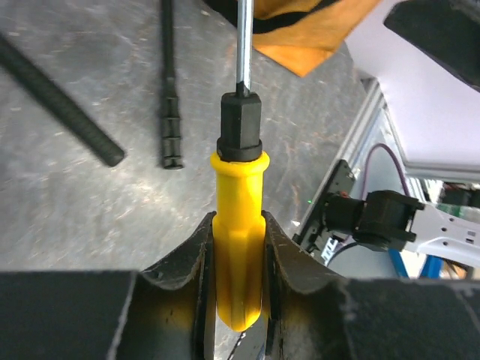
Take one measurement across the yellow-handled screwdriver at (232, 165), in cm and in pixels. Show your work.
True span ~ 2.0 cm
Opposite edges: (212, 165), (268, 165)
Span in pixels = 268 - 212 = 56 px
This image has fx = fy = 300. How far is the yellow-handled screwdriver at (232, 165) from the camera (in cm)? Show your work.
Depth = focal length * true span / span in pixels = 300 * 2.0 / 56 = 10.7 cm
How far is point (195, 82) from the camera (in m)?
0.326
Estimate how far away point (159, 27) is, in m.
0.291
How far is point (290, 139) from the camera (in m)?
0.450
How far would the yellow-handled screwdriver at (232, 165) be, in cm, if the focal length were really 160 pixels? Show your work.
Depth = focal length * true span / span in pixels = 160 * 2.0 / 56 = 5.7 cm
